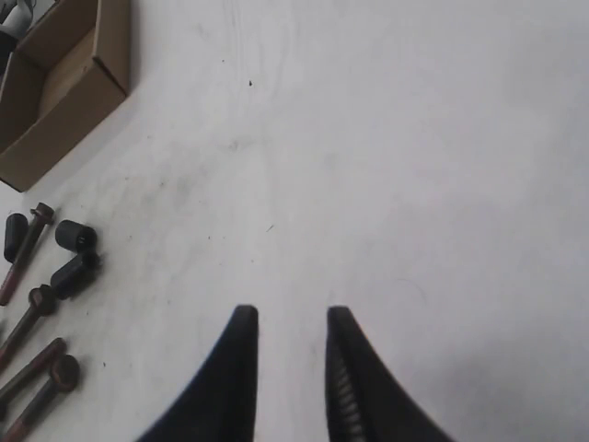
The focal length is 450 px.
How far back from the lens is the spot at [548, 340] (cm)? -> 14.8
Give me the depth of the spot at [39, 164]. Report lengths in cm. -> 41.5
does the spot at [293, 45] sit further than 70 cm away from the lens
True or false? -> false
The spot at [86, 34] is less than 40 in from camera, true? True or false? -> true
